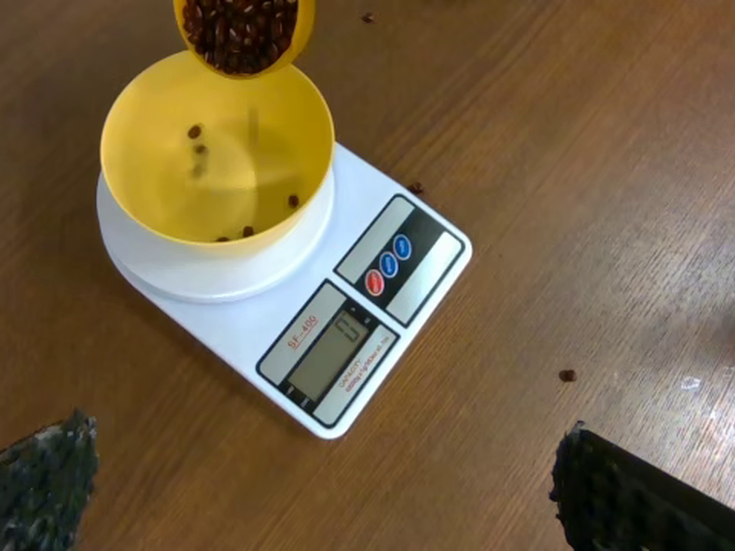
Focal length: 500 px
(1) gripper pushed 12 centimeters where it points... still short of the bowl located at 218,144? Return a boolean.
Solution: true
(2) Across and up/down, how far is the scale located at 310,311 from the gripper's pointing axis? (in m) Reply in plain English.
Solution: In gripper coordinates, pointing the fingers straight at the scale located at 310,311 calls for a shift of 0.013 meters to the left and 0.074 meters down.
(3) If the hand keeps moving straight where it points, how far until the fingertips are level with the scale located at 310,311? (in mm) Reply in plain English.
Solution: To be level with the scale located at 310,311, the gripper must still advance 181 millimeters.
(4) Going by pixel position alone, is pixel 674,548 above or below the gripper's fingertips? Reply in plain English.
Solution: In the picture, pixel 674,548 is below the gripper's fingertips.
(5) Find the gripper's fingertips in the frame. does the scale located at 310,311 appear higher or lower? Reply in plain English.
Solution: In the frame, the scale located at 310,311 appears higher than the gripper's fingertips.
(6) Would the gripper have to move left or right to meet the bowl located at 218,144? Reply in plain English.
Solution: Compared with the jaws, the bowl located at 218,144 is off to the left.
